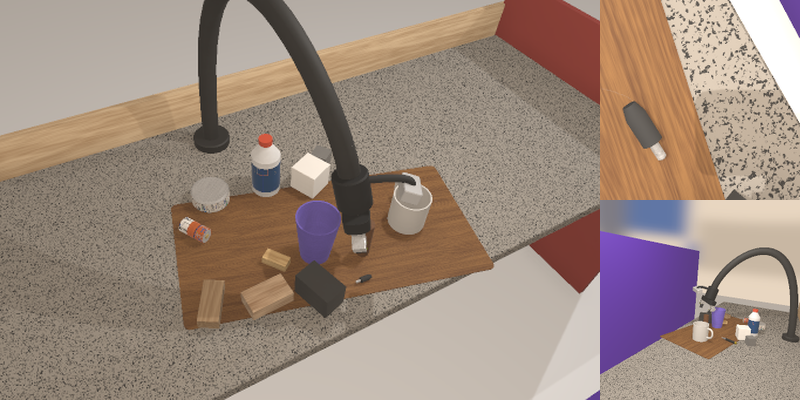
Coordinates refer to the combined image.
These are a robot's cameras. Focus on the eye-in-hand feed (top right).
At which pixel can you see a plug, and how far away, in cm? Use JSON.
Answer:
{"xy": [644, 128], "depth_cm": 21.3}

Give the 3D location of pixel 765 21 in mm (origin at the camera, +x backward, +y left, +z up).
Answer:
(-912, -135, 162)

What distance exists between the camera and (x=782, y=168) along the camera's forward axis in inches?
10.09

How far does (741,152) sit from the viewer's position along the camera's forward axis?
0.247m

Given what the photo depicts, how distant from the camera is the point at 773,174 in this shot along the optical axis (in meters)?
0.255

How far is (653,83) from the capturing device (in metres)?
0.224

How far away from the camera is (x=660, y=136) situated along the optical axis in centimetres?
21.9

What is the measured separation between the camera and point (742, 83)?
0.241 m

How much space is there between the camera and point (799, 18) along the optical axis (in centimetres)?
89.2

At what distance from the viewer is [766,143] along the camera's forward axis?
251 mm
